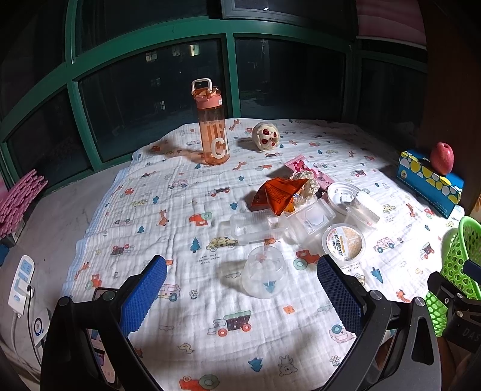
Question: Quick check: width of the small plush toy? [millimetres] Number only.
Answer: 83

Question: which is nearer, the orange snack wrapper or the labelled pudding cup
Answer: labelled pudding cup

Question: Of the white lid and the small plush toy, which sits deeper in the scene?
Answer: small plush toy

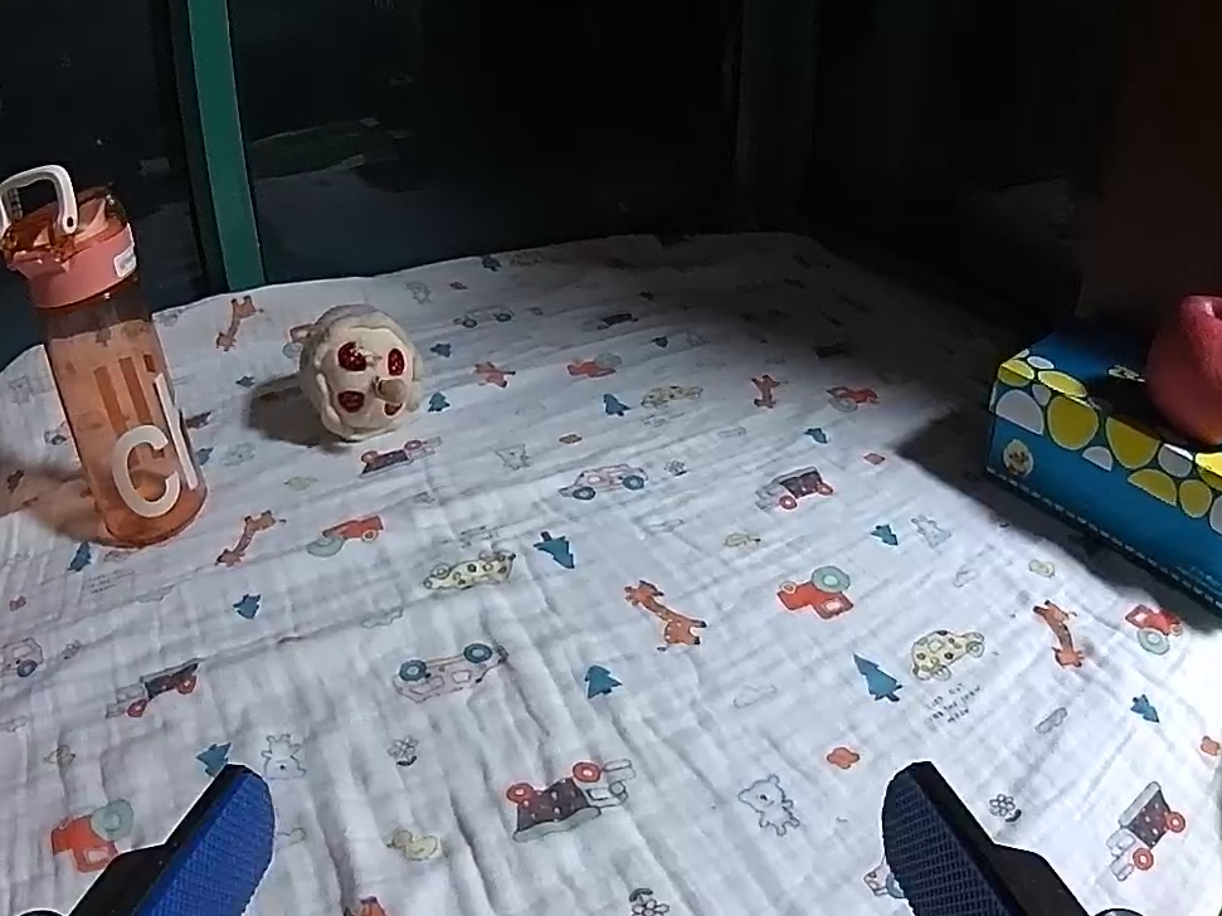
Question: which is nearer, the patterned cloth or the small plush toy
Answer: patterned cloth

